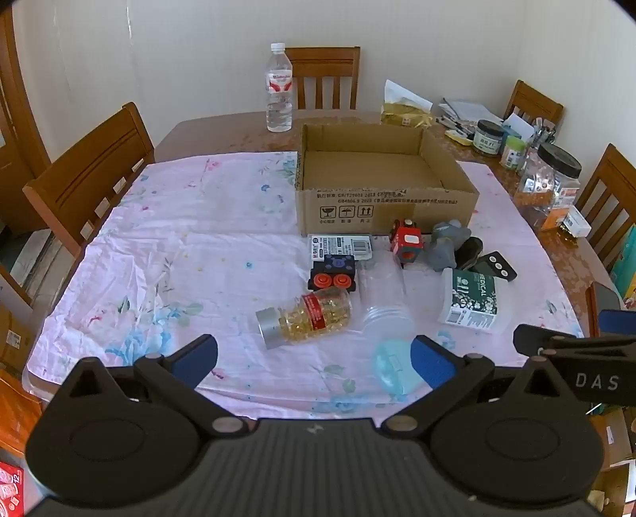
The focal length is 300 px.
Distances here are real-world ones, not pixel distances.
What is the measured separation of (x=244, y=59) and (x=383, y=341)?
1.414m

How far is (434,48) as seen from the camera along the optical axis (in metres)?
1.076

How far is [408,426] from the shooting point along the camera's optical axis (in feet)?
0.191

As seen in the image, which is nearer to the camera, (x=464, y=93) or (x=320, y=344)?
(x=320, y=344)

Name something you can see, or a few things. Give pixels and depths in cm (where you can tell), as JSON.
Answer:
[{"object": "flat barcoded packet", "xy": [342, 247], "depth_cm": 37.7}, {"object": "light blue lid", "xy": [392, 368], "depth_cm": 25.6}, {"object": "clear plastic jar", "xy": [384, 294]}]

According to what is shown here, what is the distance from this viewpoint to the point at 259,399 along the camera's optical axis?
0.833 feet

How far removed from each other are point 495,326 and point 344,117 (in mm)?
654

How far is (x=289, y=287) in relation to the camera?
34.7 centimetres

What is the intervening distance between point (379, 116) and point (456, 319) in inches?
25.73

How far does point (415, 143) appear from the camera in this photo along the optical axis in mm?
539

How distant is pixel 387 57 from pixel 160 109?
119.2cm

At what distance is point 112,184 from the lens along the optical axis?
0.556 meters

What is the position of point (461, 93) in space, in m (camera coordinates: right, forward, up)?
(0.792, 1.255, 0.938)

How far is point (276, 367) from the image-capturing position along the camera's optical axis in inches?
11.01

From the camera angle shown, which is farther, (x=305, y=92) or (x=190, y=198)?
(x=305, y=92)

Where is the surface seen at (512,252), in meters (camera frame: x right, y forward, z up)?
(0.304, 0.383, 0.023)

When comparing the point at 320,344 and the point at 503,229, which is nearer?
the point at 320,344

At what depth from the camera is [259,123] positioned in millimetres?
699
